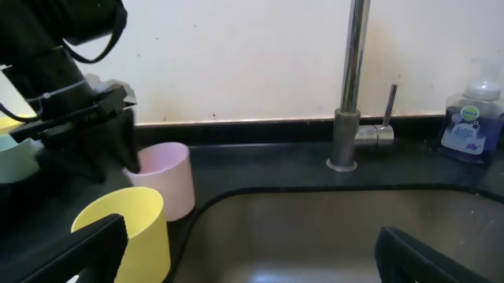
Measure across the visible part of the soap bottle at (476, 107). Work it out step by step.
Real size ≈ 15.8 cm
Edge pixels: (462, 160), (489, 60)
Size in pixels = √((489 − 462)² + (160 − 60)²) = 104 px
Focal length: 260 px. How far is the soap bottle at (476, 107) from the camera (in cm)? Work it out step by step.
Depth = focal length × real size / size in pixels = 260 × 15.8 / 104 = 39.5 cm
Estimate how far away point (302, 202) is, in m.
0.381
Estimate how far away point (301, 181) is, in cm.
38.5
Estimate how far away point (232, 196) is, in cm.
37.2
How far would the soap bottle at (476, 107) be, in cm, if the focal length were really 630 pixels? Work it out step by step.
Depth = focal length × real size / size in pixels = 630 × 15.8 / 104 = 95.7 cm
